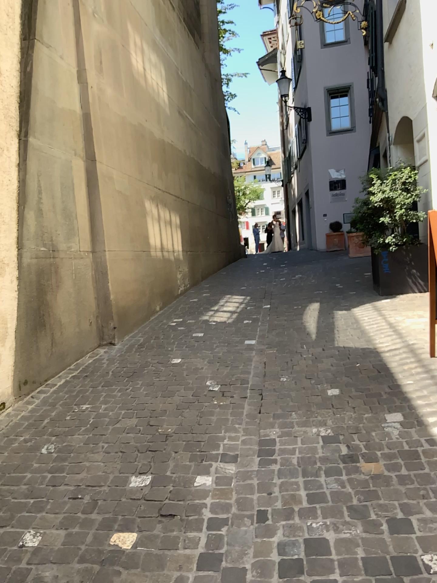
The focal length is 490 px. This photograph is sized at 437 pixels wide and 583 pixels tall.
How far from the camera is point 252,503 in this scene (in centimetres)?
226

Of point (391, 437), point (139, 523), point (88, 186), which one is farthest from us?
point (88, 186)

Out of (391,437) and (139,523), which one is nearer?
(139,523)

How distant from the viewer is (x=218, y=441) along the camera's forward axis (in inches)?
112

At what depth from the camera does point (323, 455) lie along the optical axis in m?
2.58

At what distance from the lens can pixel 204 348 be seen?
4676 millimetres

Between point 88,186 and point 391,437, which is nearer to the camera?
point 391,437

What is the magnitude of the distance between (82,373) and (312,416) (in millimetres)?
2072

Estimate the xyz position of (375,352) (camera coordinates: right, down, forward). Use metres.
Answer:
(1.28, 0.52, 4.02)

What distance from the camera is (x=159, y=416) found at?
323 cm

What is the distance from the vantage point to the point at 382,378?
3.48 metres

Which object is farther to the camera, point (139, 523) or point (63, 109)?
point (63, 109)

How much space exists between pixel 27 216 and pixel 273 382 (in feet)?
7.55

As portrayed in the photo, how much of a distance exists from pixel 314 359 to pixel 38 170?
277 centimetres

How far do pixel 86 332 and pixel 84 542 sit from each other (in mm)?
2829

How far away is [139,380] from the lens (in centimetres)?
391

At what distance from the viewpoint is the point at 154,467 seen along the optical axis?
2.62 meters

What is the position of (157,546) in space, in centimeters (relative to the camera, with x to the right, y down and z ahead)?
(-26, 107, 203)

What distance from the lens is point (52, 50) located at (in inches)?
172

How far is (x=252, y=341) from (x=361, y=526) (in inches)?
111

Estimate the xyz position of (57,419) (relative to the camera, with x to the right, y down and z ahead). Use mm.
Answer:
(-1092, 868, 3285)

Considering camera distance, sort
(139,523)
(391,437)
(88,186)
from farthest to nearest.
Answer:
1. (88,186)
2. (391,437)
3. (139,523)

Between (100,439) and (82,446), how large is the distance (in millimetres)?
117
